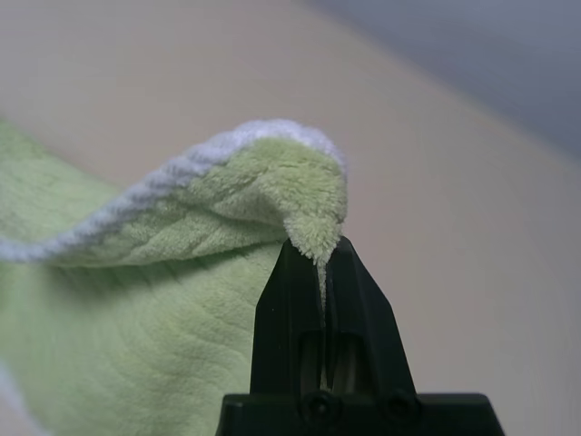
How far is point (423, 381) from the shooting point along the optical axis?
29.7 cm

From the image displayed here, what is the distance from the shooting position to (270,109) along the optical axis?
44.0cm

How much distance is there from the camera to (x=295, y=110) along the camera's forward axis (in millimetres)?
451
